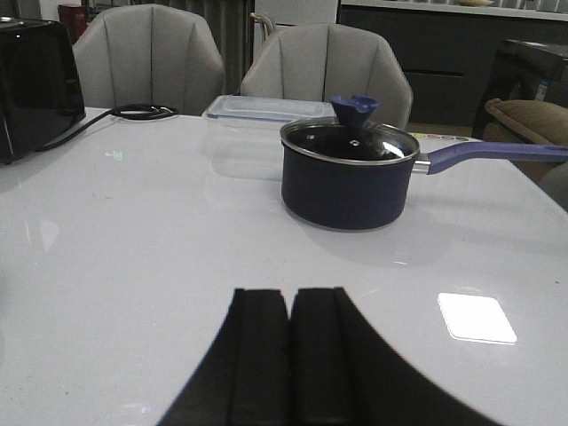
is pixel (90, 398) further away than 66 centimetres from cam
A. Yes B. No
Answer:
B
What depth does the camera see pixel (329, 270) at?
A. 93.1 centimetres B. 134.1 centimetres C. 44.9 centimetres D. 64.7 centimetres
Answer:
C
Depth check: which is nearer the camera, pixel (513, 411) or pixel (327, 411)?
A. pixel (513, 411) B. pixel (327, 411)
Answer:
B
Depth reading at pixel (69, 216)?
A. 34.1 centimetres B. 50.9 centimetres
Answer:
B
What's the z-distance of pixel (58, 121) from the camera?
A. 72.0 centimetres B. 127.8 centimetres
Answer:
A
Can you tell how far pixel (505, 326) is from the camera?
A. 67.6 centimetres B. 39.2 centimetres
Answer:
B
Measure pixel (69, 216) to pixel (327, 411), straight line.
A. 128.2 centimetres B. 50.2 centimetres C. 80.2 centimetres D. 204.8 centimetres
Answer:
B
